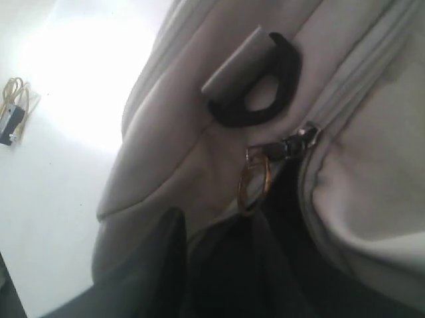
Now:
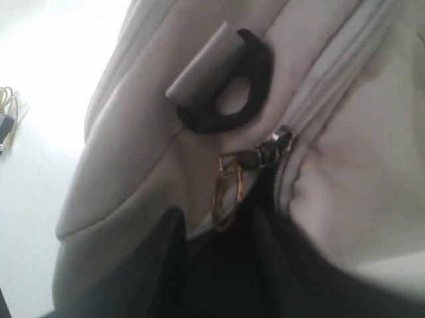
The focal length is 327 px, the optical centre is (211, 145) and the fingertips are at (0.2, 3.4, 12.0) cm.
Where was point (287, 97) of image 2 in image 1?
[313, 95]
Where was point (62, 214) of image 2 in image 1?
[105, 195]
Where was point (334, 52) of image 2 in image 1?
[358, 56]
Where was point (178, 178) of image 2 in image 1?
[207, 167]
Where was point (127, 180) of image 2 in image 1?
[163, 167]
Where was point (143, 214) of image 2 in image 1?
[175, 199]
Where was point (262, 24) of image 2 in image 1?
[292, 29]
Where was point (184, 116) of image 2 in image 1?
[216, 110]
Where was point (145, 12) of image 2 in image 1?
[188, 13]
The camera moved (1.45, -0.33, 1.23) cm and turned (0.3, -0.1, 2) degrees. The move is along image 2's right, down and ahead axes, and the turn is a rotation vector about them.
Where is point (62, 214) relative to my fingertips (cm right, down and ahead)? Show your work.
In image 1: (105, 195)
Lens distortion: small
With the camera's turn undone = (105, 195) rotated by (-0.3, 0.1, -2) degrees = (107, 200)
Shift in x = 107 - 62 = 45 px
Pixels from centre = 107 - 211 = -104 px
Depth = (focal length × move right - pixels from centre × move ahead) / shift = (327 × 1.45 - (-104) × 1.23) / 45 = (474.15 - (-127.92)) / 45 = 602.07 / 45 = 13.4 cm
Right of the camera = (x - centre x) × depth / focal length = (62 - 211) × 13.4 / 327 = -6.1 cm
Down from the camera = (y - centre y) × depth / focal length = (214 - 145) × 13.4 / 327 = 2.8 cm
Offset = (right, down, depth) - fingertips = (-6.1, 2.8, 13.4) - (0.2, 3.4, 12.0) = (-6.3, -0.6, 1.4) cm
Would closing now pinch that exact spot? no
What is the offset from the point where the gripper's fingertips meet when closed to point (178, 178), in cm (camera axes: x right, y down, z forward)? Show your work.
In image 1: (207, 167)
Lens distortion: small
With the camera's turn undone = (207, 167) rotated by (-0.3, 0.1, -2) degrees = (208, 169)
Shift in x = 208 - 178 = 30 px
Pixels from centre = 208 - 211 = -3 px
Depth = (focal length × move right - pixels from centre × move ahead) / shift = (327 × 1.45 - (-3) × 1.23) / 30 = (474.15 - (-3.69)) / 30 = 477.84 / 30 = 15.9 cm
Right of the camera = (x - centre x) × depth / focal length = (178 - 211) × 15.9 / 327 = -1.6 cm
Down from the camera = (y - centre y) × depth / focal length = (178 - 145) × 15.9 / 327 = 1.6 cm
Offset = (right, down, depth) - fingertips = (-1.6, 1.6, 15.9) - (0.2, 3.4, 12.0) = (-1.8, -1.8, 3.9) cm
Would closing now pinch that exact spot? no
